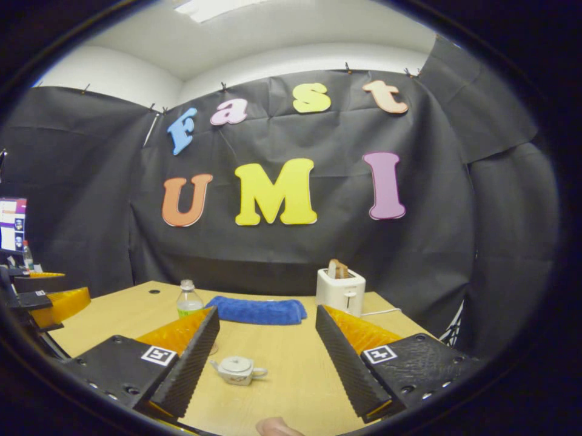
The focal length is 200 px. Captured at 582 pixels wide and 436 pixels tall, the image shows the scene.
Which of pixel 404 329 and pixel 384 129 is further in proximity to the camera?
pixel 384 129

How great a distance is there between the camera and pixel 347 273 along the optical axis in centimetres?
60.8

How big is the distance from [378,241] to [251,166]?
635 millimetres

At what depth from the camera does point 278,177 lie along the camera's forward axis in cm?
83.0

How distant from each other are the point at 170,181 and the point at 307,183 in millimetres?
721

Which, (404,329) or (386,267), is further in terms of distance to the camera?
(386,267)

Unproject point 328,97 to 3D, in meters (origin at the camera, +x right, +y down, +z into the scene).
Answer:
(0.206, -0.676, 0.814)

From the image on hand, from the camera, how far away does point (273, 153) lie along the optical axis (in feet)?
2.769

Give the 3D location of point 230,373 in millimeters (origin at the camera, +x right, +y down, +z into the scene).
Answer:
(-91, 293, 221)

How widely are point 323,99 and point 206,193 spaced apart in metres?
0.781

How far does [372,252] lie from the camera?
72.9 cm

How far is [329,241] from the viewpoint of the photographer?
76.0 centimetres

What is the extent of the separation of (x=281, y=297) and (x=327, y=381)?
0.559 metres

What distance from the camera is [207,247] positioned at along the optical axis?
2.762 feet

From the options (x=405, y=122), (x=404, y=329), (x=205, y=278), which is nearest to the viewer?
(x=404, y=329)

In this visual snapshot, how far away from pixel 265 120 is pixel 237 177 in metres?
0.359

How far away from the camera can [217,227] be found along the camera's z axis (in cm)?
84.6

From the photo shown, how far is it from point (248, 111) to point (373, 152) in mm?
648

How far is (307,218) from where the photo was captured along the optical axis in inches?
31.00

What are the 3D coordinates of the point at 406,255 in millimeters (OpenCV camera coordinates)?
(460, 150, 681)

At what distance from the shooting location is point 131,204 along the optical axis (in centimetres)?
92.6

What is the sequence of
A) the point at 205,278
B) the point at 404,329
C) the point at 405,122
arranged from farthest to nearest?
the point at 205,278
the point at 405,122
the point at 404,329

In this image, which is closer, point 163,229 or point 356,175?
point 356,175
